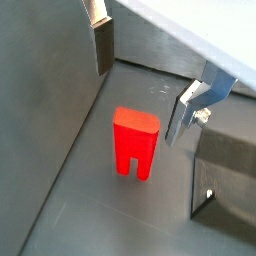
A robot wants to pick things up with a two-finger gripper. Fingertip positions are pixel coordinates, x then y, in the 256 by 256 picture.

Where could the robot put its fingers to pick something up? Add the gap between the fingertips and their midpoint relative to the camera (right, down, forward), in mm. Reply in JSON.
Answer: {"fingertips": [[107, 131], [164, 143]], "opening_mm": 75, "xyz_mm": [13, 8, 204]}

